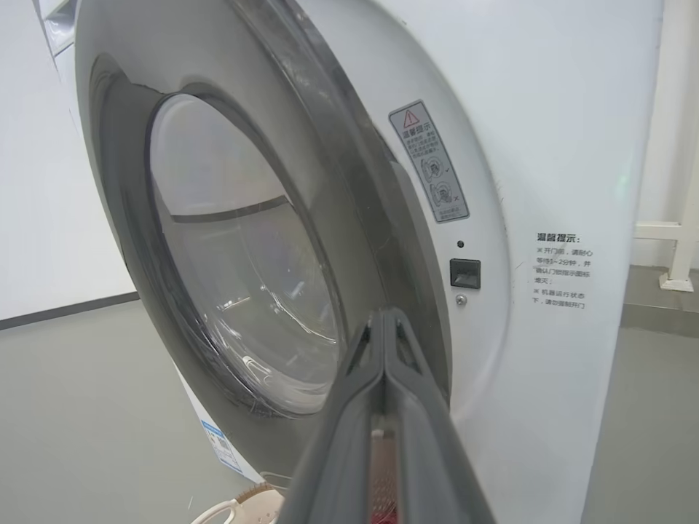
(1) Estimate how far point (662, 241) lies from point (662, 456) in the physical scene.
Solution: 70.5 centimetres
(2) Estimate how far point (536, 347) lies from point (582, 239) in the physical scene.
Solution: 8.1 centimetres
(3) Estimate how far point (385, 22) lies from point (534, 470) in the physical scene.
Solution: 34.9 centimetres
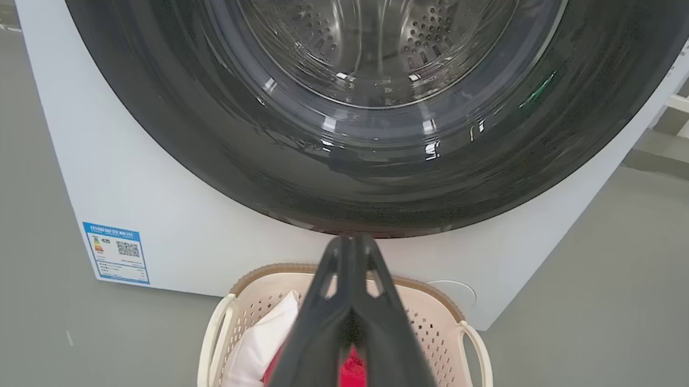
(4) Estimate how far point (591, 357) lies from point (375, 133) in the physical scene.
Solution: 65.2 centimetres
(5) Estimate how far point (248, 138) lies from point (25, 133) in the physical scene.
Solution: 57.4 centimetres
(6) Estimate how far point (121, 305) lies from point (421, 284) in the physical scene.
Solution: 41.7 centimetres
